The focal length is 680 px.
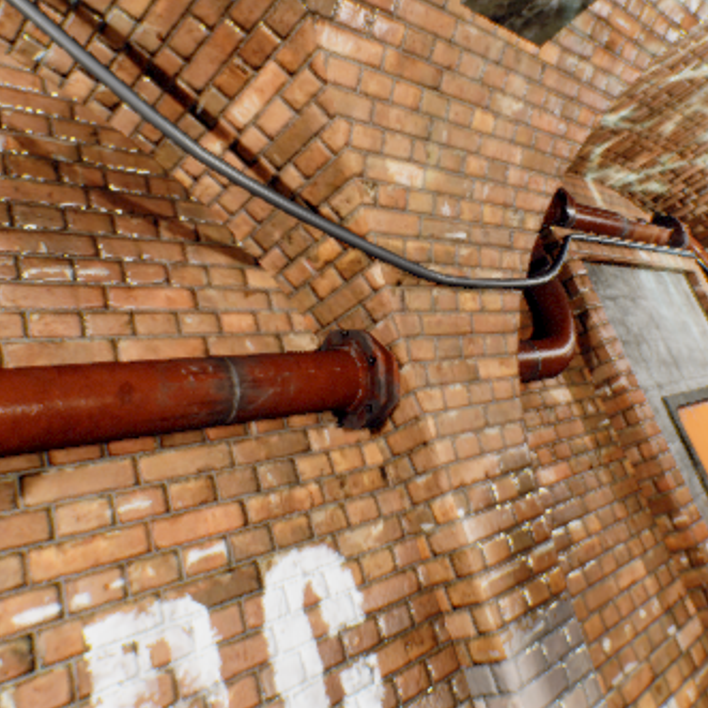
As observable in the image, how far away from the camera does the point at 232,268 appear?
259 centimetres

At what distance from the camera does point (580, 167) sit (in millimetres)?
5140

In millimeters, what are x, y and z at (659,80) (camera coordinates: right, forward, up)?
(2041, 4183, 1821)

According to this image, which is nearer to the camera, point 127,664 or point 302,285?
point 127,664

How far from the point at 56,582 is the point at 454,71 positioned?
2055 mm

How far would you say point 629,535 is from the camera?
3.58 m

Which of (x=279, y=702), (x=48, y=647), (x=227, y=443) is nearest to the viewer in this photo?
(x=48, y=647)

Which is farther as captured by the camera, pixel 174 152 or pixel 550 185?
pixel 550 185

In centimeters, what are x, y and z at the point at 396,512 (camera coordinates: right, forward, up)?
(17, 264, -56)

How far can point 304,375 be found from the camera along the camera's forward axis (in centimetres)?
234

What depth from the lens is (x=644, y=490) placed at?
12.6 feet

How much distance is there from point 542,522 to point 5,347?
2.00m

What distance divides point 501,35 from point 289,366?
154 cm

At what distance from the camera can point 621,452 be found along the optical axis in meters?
3.88

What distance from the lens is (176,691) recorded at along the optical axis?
6.36 ft

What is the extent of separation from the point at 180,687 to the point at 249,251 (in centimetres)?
145

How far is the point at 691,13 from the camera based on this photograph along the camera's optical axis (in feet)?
10.6

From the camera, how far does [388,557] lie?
2.54 m

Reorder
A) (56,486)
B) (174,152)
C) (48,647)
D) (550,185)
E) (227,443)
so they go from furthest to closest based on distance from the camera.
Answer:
(550,185)
(174,152)
(227,443)
(56,486)
(48,647)

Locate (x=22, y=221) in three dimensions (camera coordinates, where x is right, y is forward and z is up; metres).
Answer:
(-1.00, 2.14, 0.42)

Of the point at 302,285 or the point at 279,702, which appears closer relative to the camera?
the point at 279,702

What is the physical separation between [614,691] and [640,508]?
1.04 m

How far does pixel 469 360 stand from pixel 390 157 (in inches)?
34.7
